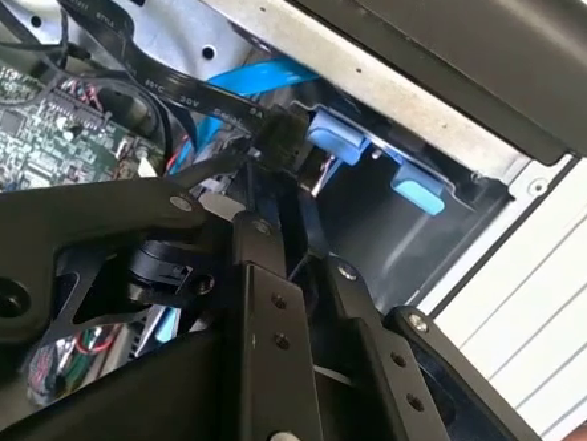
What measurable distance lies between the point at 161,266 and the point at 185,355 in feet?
0.10

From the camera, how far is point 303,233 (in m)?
0.14

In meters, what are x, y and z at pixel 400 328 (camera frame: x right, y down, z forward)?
(0.023, 0.024, 0.117)

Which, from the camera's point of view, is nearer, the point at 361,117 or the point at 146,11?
the point at 361,117

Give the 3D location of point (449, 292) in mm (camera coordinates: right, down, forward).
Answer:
(49, 23, 170)

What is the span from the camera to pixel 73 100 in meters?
0.28

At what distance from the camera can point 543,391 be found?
41.3cm

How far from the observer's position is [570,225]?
346mm

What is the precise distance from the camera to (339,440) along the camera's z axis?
0.08 metres

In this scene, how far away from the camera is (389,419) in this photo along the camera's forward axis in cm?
8.1

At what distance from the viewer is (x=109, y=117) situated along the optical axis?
0.932ft

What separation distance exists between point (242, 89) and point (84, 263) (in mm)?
72

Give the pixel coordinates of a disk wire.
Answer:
(280, 142)

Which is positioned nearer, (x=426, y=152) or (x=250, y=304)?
(x=250, y=304)

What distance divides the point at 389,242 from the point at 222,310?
0.13 meters

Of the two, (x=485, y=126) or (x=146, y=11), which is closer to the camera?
(x=485, y=126)

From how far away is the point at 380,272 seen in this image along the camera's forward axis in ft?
0.69

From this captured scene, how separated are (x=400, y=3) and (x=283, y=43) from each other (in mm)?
29
